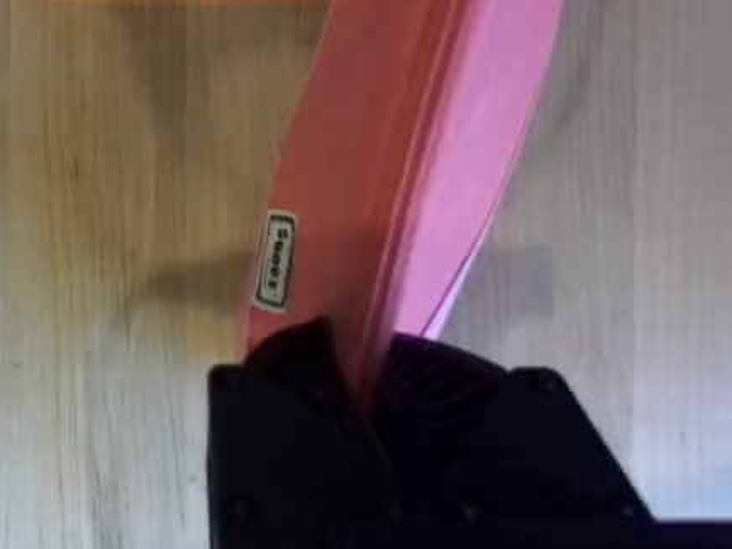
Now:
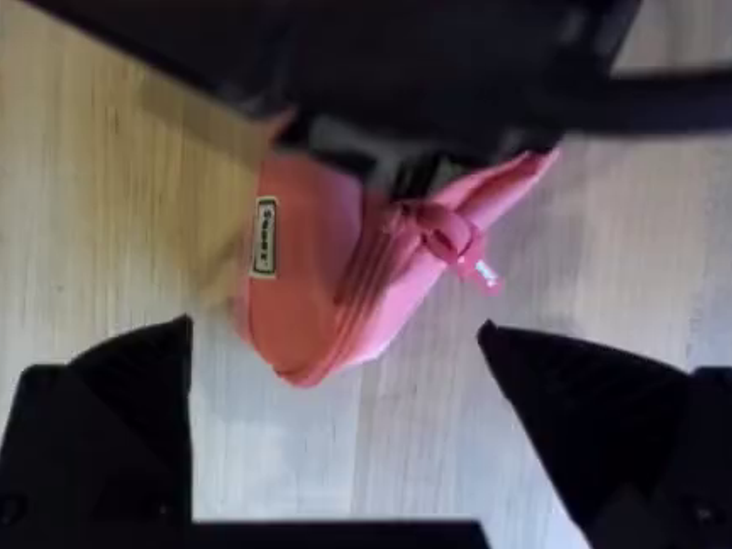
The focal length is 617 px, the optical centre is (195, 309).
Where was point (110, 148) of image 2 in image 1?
[70, 197]
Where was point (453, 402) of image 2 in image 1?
hidden
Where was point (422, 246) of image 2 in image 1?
moved
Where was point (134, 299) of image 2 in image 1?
[107, 374]
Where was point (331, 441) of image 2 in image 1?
hidden
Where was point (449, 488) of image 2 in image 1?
out of view
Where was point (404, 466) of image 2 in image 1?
out of view
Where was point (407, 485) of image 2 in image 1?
out of view
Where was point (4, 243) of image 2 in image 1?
out of view
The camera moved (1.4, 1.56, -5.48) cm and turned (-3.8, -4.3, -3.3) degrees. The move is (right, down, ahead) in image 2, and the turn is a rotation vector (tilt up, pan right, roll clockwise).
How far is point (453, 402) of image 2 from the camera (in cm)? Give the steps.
Same point in image 1: hidden, so can't triangulate
Depth ≈ 30.5 cm
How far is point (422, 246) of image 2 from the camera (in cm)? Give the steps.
Same point in image 1: it moved, so can't triangulate
Depth ≈ 22.8 cm
